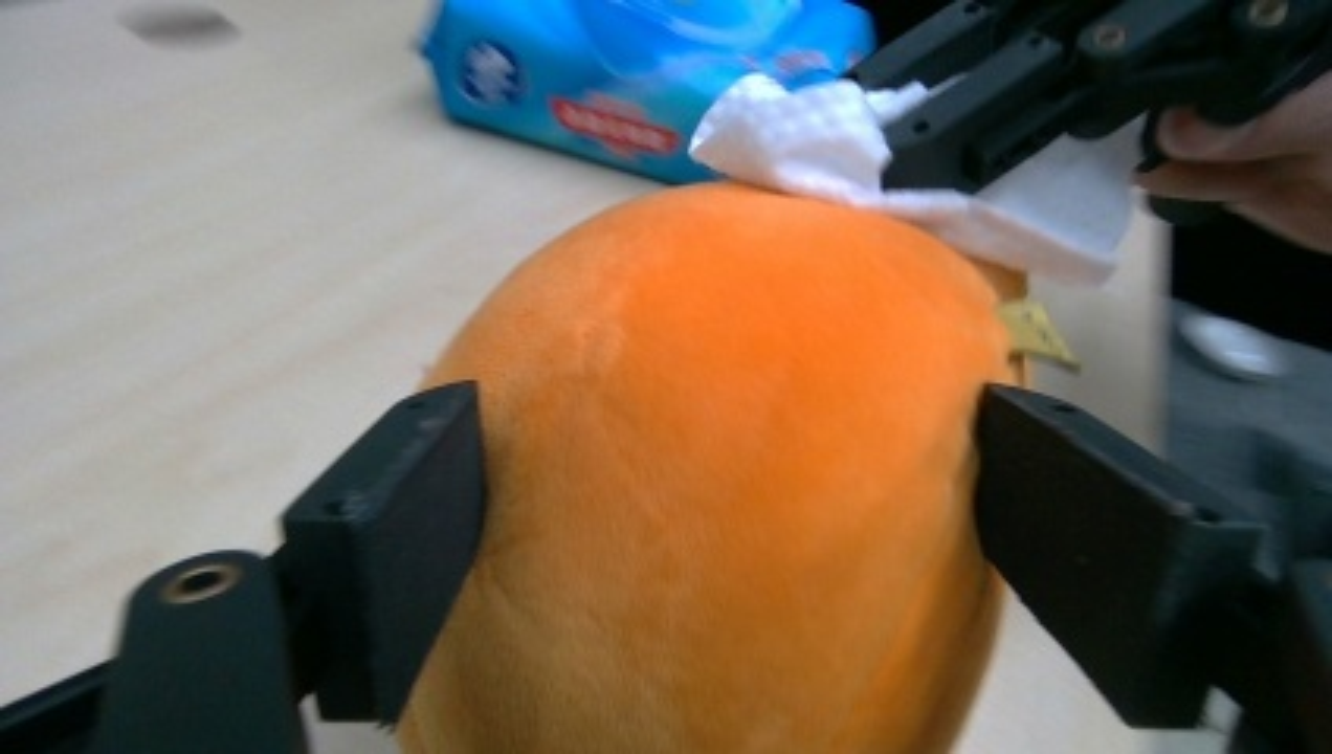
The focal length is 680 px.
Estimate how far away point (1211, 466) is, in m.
1.175
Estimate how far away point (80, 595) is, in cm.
16.1
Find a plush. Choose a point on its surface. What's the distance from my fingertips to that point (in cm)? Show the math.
Where the fingertips would meet: pixel (724, 422), depth ≈ 11.4 cm
Plush: pixel (733, 595), depth ≈ 7.6 cm
Forward = object depth - fingertip depth = 7.6 - 11.4 = -3.8 cm
Right of the fingertips ≈ -0.2 cm
Down from the fingertips ≈ 1.7 cm
Straight-line distance = √(forward² + right² + down²) = √((-3.8)² + (-0.2)² + 1.7²) = 4.2 cm
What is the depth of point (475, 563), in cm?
8.6
